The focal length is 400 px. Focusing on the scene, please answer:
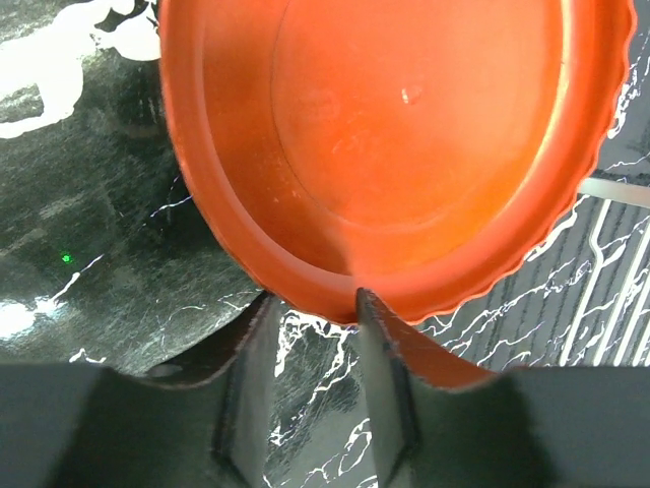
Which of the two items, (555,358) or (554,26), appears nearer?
(554,26)

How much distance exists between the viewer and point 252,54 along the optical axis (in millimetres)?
119

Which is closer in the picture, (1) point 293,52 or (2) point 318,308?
(1) point 293,52

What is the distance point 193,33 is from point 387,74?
2.74 inches

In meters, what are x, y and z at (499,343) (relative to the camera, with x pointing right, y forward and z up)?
(0.116, 0.264, -0.064)

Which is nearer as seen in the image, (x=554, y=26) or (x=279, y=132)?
(x=279, y=132)

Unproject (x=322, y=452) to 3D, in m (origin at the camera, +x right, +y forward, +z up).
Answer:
(-0.002, 0.226, -0.118)

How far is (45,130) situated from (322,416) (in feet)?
0.595

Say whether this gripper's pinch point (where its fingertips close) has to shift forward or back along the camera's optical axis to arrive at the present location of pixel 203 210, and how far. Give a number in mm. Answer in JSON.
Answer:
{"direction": "back", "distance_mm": 32}

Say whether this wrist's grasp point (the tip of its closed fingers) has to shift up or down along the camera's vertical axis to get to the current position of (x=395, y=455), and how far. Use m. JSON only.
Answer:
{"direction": "down", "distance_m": 0.018}

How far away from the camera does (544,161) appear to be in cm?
17.4

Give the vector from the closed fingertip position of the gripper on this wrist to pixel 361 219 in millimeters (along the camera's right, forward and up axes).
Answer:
(16, 7, 31)

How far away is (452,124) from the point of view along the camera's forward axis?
160mm

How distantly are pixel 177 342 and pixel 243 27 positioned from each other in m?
0.122

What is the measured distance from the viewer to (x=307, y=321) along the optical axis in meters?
0.191

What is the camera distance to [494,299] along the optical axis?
0.246m

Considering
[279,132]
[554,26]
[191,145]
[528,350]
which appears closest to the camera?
[191,145]

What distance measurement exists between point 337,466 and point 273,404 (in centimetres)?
7.1

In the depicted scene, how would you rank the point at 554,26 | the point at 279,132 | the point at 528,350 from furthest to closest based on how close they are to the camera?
the point at 528,350 > the point at 554,26 > the point at 279,132

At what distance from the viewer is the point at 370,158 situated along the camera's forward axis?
15.1cm

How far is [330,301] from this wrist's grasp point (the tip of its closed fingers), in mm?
4

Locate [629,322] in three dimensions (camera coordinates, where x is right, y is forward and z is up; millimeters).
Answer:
(258, 333, -64)

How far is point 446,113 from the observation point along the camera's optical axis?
15.7cm

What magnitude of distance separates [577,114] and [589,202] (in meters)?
0.113

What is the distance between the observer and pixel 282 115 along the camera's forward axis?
0.131 metres

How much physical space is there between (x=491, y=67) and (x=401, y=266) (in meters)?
0.087

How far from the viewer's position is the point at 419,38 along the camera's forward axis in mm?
143
